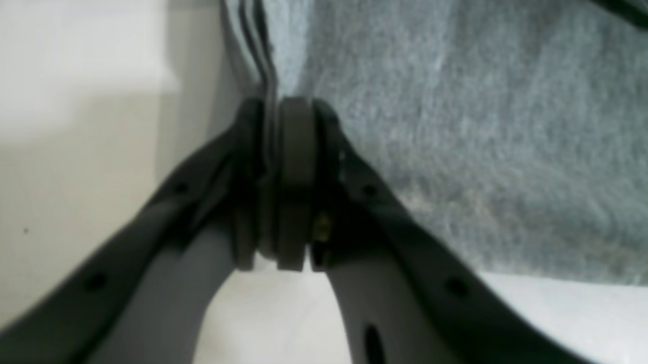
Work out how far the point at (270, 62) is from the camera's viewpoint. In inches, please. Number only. 4.4
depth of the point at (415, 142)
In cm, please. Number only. 11.9
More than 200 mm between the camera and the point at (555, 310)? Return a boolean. False
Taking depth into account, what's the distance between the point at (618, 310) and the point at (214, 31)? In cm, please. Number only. 15.2
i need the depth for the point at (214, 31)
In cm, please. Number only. 11.6
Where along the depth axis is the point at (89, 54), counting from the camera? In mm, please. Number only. 111
